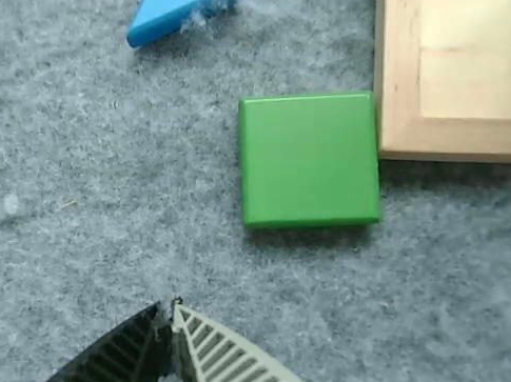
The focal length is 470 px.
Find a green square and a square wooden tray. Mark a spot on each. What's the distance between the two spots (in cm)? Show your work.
Green square: at (309, 164), depth ≈ 12.4 cm
Square wooden tray: at (454, 49), depth ≈ 13.0 cm
Offset across the image ≈ 5.2 cm
Depth offset = 13.0 − 12.4 = 0.6 cm
Total distance = √(offset across the image² + depth offset²) = √(5.2² + 0.6²) = 5.2 cm
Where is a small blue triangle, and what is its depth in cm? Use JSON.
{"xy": [161, 13], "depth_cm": 13.0}
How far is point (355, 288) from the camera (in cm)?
13.1
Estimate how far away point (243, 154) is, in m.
0.126
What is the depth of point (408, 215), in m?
0.131
